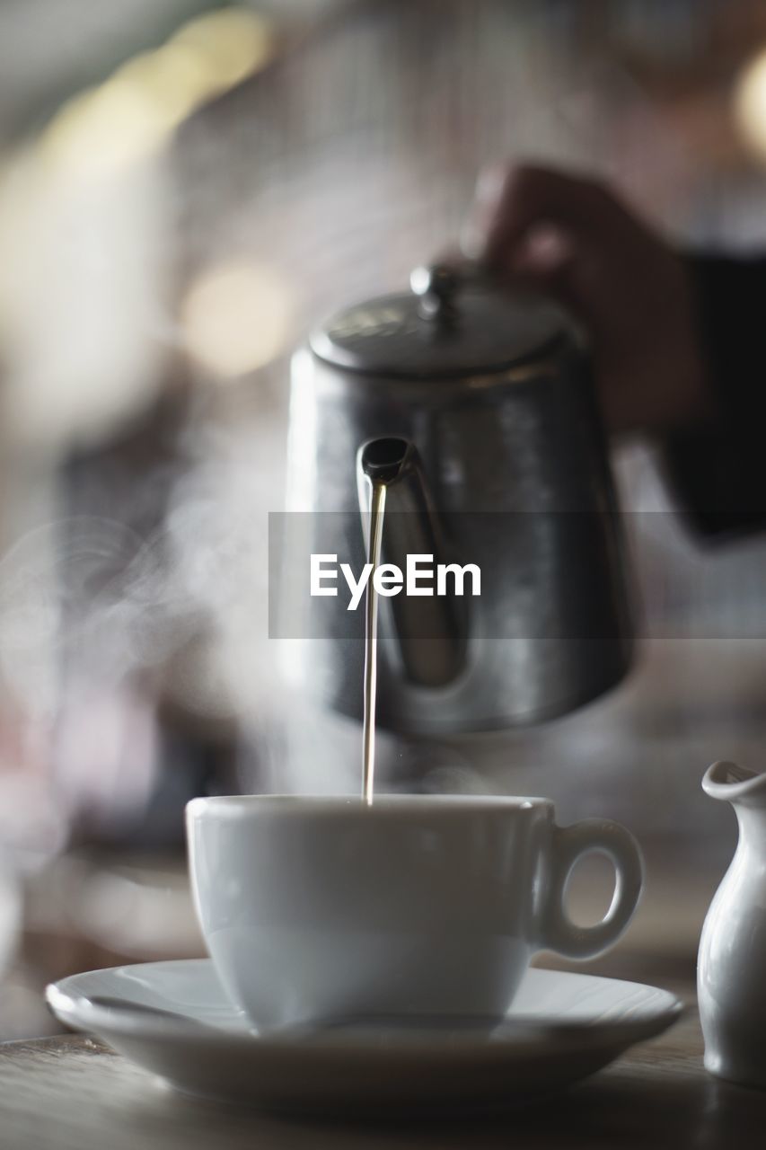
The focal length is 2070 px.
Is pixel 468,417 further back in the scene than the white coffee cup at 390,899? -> Yes.
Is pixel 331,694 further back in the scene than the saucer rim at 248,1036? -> Yes.
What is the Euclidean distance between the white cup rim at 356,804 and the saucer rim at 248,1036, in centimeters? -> About 6.5 centimeters, straight-line.
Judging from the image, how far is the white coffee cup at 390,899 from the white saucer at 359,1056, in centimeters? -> Estimated: 6.1 centimeters.
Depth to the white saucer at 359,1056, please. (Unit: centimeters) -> Close to 42.9 centimeters.
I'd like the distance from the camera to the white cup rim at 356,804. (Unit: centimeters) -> Close to 48.4 centimeters.
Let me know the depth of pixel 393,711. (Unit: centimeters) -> Somewhere near 70.2 centimeters.
